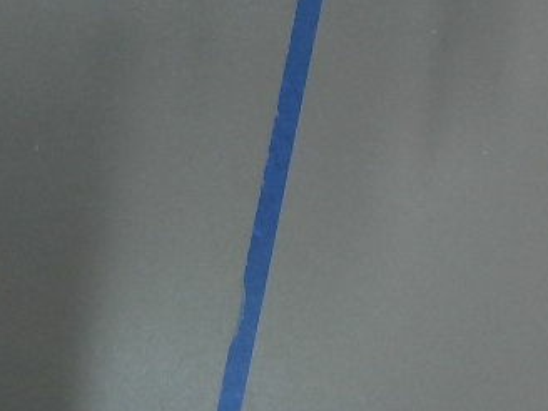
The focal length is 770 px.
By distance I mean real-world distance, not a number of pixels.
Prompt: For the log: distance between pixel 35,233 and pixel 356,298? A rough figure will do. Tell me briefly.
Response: 5 inches or so.

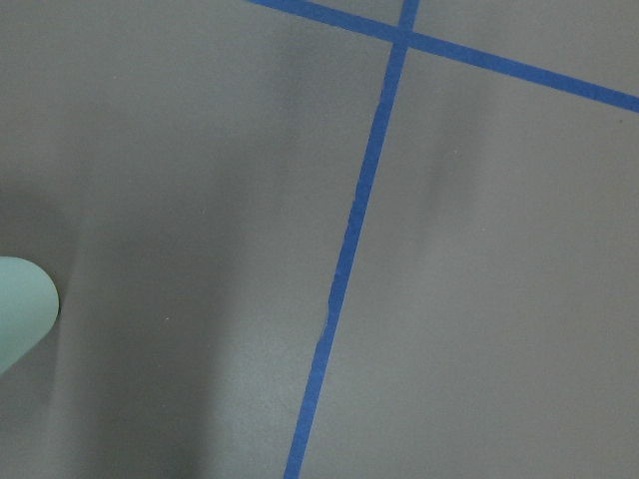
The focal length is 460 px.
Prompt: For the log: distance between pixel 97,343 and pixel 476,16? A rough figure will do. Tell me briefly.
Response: 13 inches or so.

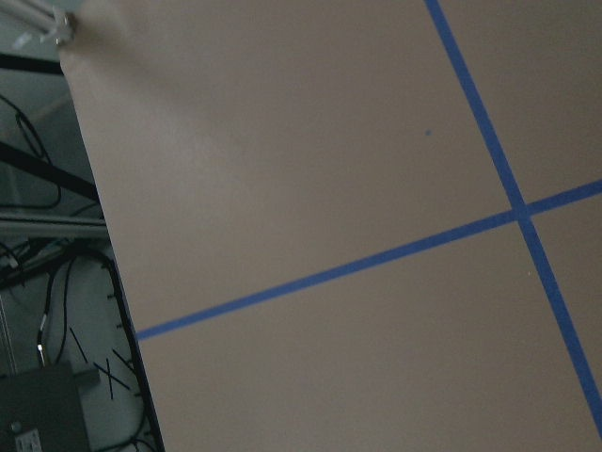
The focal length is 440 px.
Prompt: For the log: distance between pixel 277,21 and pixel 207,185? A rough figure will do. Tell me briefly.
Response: 7 inches or so.

